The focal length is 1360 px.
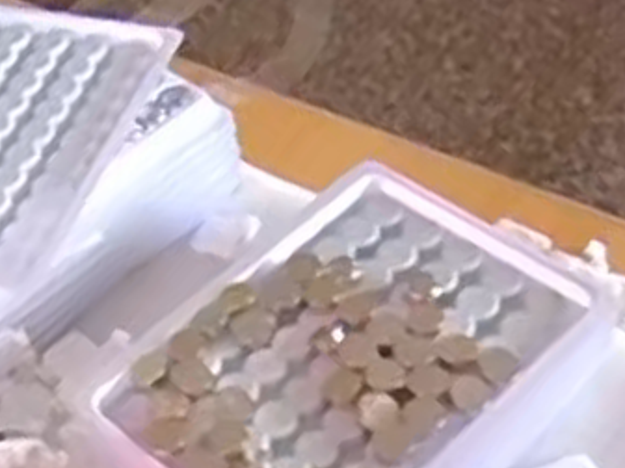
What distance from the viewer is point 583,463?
403 millimetres

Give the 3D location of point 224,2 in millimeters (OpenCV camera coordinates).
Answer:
(-123, -322, 1885)

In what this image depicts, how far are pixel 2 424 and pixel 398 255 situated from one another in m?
0.135

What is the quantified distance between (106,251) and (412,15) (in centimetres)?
140.9

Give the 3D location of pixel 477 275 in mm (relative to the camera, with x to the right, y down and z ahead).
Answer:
(49, 13, 410)

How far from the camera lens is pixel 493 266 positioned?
1.357 ft

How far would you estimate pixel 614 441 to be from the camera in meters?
0.410

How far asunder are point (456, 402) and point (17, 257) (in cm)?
14.3

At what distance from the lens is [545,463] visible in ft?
1.335

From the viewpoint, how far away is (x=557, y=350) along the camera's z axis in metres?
0.386

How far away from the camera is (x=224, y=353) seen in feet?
1.288

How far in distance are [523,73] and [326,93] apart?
0.804 ft

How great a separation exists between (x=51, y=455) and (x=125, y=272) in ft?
0.250

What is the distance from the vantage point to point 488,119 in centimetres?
164.9

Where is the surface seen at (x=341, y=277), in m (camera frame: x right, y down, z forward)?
(0.008, 0.013, 0.409)

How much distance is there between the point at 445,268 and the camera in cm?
41.3

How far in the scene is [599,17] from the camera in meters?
1.804
